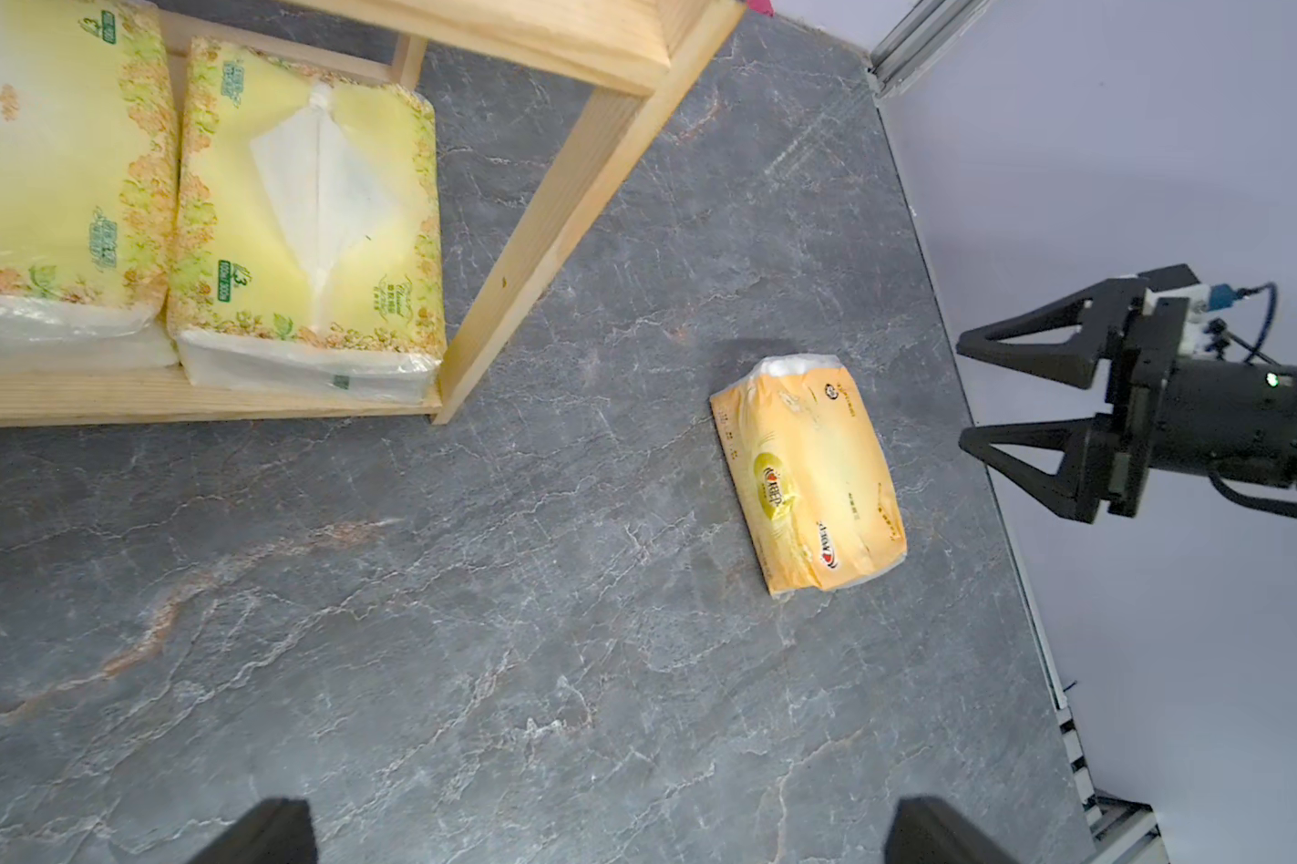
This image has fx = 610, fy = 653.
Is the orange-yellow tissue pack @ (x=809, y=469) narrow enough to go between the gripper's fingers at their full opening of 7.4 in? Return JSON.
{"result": true}
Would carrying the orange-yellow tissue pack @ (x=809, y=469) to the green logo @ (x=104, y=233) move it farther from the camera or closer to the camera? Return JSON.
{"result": "closer"}
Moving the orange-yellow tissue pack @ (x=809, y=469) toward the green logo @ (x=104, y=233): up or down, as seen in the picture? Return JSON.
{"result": "up"}
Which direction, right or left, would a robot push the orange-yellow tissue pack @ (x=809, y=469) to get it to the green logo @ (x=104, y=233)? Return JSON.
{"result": "left"}
